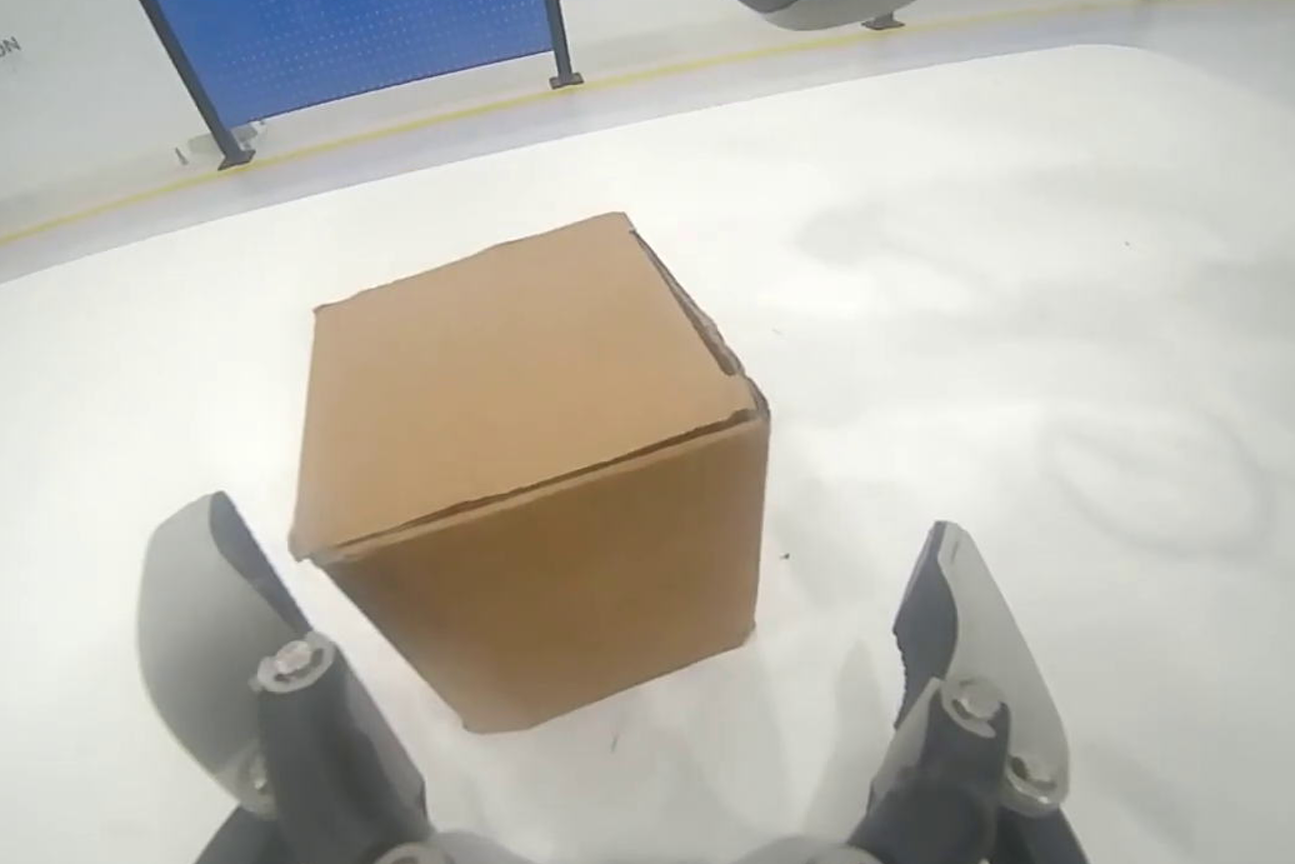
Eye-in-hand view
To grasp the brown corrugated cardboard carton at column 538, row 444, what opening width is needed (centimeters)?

It's about 7.6 centimeters across.

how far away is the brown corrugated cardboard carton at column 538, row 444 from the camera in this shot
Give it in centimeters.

Around 9.9 centimeters.

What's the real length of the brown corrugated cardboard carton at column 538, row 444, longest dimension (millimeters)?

110 millimeters, roughly.

